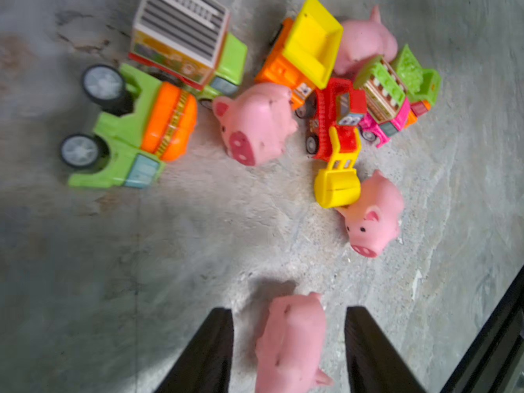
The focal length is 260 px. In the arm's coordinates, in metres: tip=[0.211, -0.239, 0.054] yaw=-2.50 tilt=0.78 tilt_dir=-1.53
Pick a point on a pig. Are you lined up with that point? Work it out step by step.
Pig: at (290, 343)
Spot straight below the gripper: (241, 287)
Error right in the picture ≈ 0.015 m
Error up in the picture ≈ -0.019 m
Picture right, in the arm's axes = (cos(yaw), sin(yaw)) = (cos(-2.50), sin(-2.50)) = (-0.801, -0.598)
Picture up, in the arm's axes = (-sin(yaw), cos(yaw)) = (0.598, -0.801)
Move = error right × picture right + error up × picture up = 0.015 × (-0.801, -0.598) + (-0.019) × (0.598, -0.801) = (-0.023, 0.006) m
Goal = tip + move = (0.211, -0.239) + (-0.023, 0.006) = (0.188, -0.233) m
Distance to move = √((-0.023)² + 0.006²) = 0.024 m
Lined up (within 0.02 m)? 0.024 ≥ 0.02, so no
